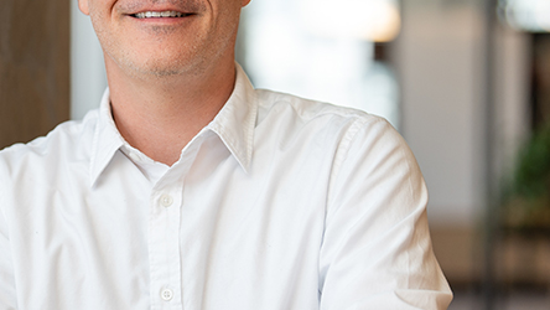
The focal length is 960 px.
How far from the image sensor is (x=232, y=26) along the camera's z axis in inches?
57.5

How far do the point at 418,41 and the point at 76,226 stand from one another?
813cm

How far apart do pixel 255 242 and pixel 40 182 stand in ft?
1.10

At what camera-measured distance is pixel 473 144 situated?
8.98 meters

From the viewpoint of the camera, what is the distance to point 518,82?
897 cm

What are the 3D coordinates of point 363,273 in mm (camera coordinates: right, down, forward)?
(116, 156, 1279)

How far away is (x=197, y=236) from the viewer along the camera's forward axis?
139 cm

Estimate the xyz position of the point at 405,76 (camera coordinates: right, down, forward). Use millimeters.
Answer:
(1237, -749, 9212)

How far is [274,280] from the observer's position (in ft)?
4.50

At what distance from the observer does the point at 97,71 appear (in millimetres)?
9717

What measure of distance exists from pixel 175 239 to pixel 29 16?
66 cm

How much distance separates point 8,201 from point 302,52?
8.34 metres

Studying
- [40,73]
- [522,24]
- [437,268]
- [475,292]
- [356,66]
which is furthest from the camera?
[356,66]

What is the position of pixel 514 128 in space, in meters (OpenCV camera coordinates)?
(2.19, -0.24, 8.94)

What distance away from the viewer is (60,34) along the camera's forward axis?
206 cm

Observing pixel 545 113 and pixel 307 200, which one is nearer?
pixel 307 200

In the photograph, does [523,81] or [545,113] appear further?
[523,81]

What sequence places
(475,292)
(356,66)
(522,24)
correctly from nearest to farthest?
(522,24) < (475,292) < (356,66)

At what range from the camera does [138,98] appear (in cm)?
148

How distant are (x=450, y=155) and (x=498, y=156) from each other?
14.5 ft

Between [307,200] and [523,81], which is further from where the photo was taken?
[523,81]

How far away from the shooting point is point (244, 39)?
9602mm

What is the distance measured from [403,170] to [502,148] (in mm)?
4579
